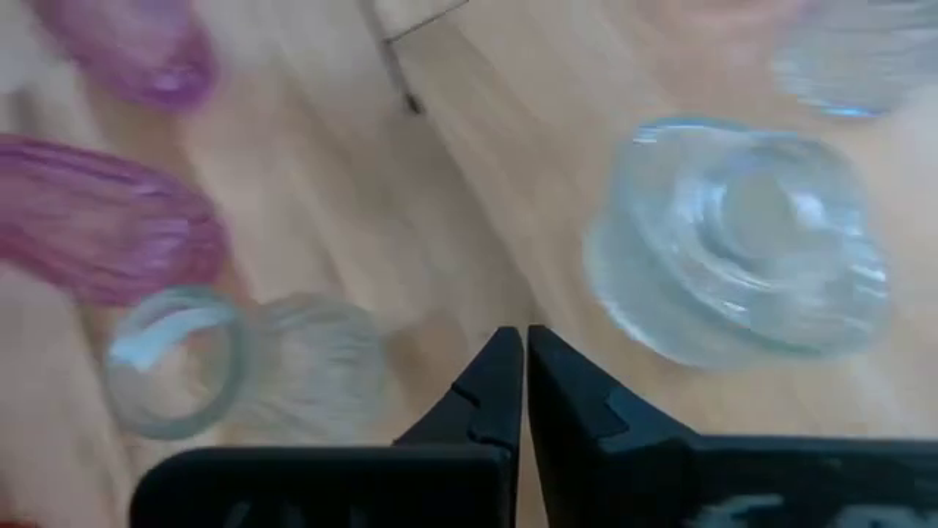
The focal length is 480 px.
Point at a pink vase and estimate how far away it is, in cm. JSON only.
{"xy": [109, 228], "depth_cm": 19.9}
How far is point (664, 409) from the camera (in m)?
0.16
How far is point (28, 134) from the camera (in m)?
0.27
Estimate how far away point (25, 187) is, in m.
0.17
